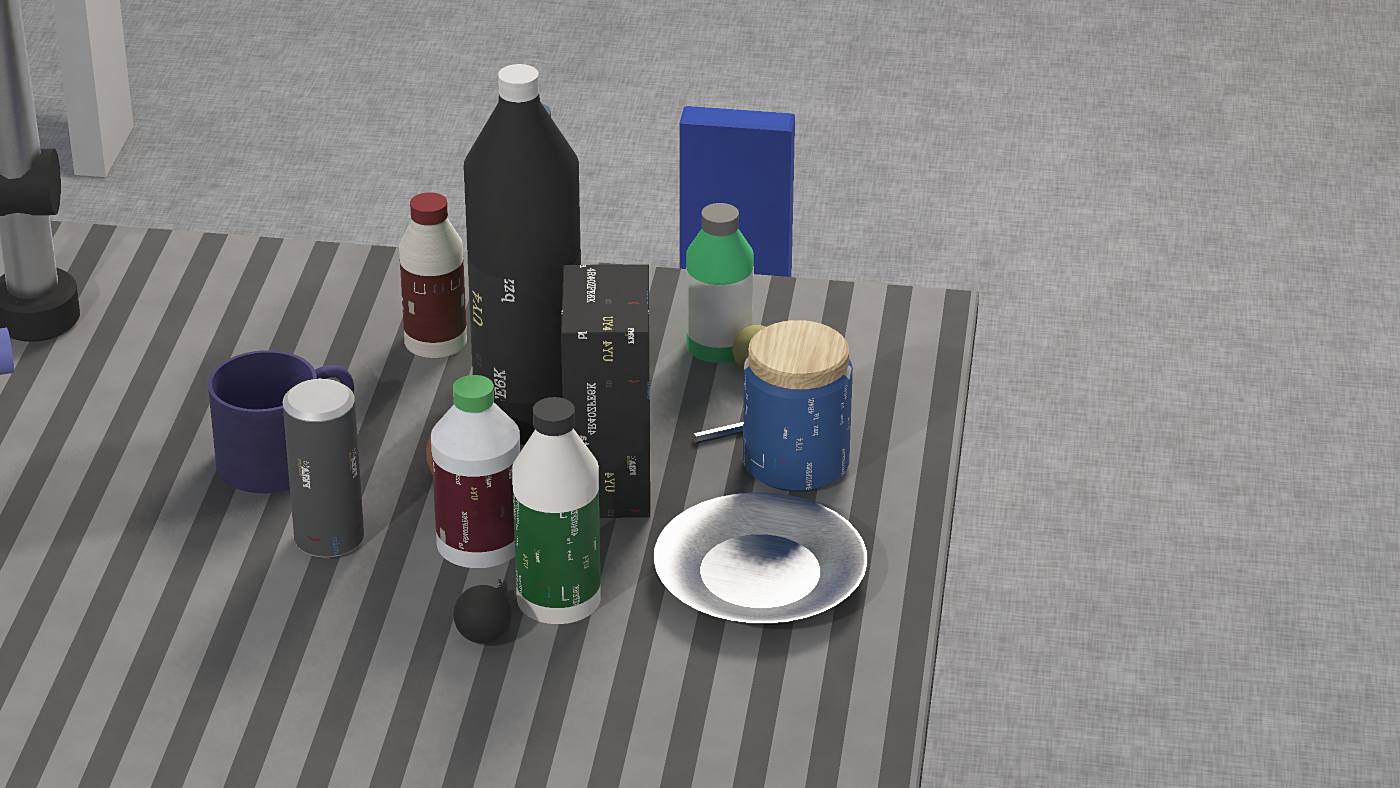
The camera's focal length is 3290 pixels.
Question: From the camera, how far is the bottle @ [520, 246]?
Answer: 2.50 m

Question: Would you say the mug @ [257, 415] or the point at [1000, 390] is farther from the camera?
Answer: The point at [1000, 390]

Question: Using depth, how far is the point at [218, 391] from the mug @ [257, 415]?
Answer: 0.07 m

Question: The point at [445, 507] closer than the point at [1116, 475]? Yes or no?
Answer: Yes

